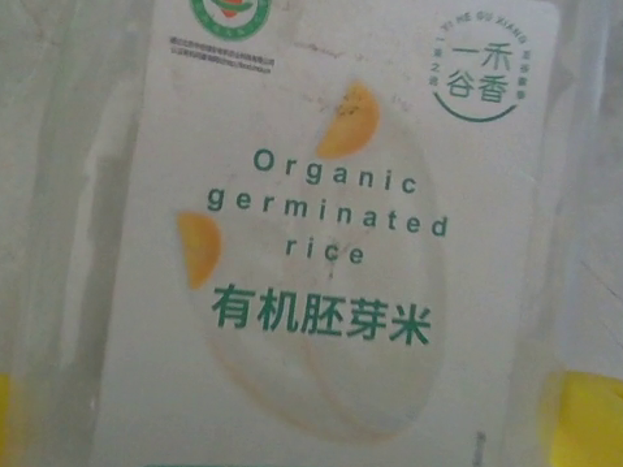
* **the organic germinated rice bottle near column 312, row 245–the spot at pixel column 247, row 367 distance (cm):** 1.9
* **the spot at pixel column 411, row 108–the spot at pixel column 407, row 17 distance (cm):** 1.4
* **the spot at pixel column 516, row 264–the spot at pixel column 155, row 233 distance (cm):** 5.5
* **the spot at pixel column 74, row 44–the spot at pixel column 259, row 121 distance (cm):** 6.6
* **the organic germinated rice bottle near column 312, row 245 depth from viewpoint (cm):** 7.4
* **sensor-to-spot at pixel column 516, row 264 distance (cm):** 8.2
